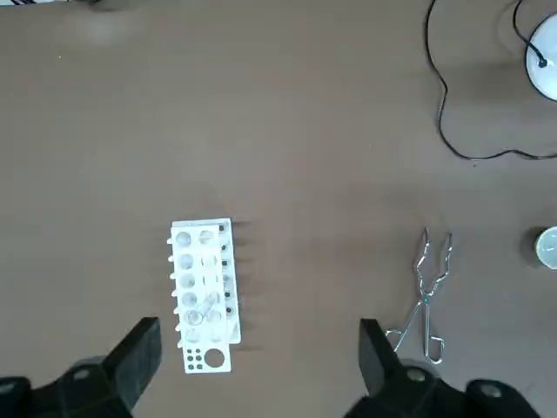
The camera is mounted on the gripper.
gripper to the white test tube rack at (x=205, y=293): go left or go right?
For the white test tube rack at (x=205, y=293), it's left.
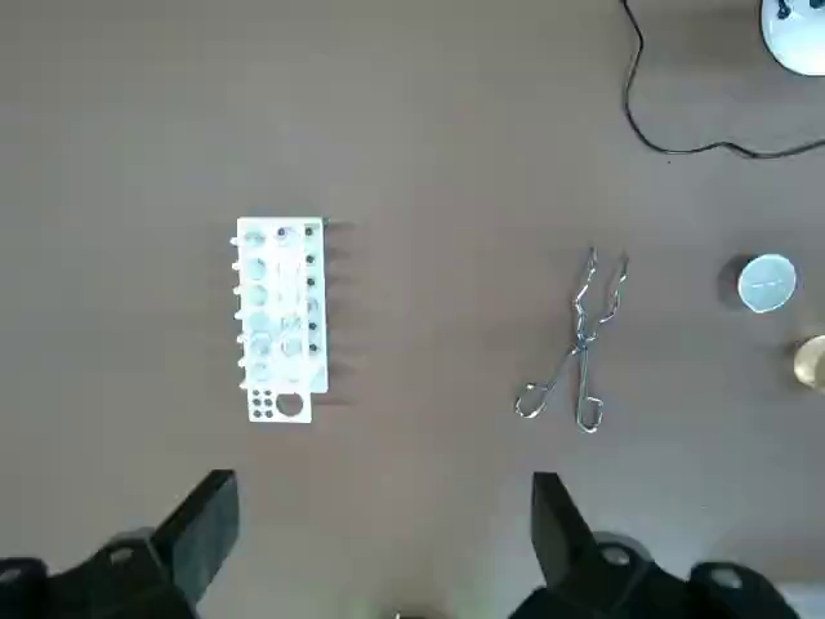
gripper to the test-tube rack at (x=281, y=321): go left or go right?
For the test-tube rack at (x=281, y=321), it's left.
